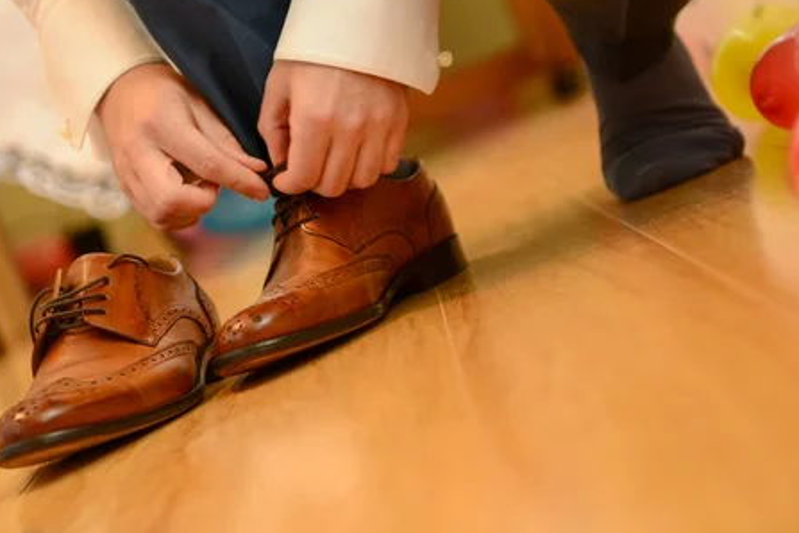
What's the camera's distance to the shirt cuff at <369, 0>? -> Roughly 1.15 m.
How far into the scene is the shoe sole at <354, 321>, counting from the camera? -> It's 1.21 m away.
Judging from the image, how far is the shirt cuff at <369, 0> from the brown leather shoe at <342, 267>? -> That's roughly 0.22 m.
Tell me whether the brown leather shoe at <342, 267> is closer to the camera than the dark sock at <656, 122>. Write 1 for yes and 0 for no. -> 1
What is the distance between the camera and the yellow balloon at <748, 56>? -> 1.67 m.
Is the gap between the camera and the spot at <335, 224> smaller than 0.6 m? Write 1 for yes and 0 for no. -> 0
